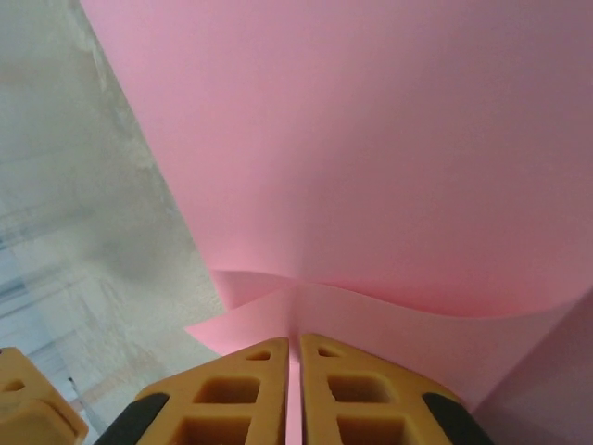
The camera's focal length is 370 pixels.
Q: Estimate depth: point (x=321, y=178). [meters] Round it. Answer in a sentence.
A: Point (x=321, y=178) sits 0.07 meters from the camera.
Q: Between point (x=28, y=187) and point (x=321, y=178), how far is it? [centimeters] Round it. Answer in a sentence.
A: Measured in 3D, the distance from point (x=321, y=178) to point (x=28, y=187) is 26 centimeters.
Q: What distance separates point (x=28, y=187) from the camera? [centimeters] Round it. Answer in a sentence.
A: The depth of point (x=28, y=187) is 25 centimeters.
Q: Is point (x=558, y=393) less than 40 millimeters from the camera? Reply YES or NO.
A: NO
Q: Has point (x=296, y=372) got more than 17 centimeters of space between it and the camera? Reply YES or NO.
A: NO
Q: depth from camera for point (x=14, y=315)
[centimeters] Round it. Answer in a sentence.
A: Point (x=14, y=315) lies at roughly 54 centimeters from the camera.
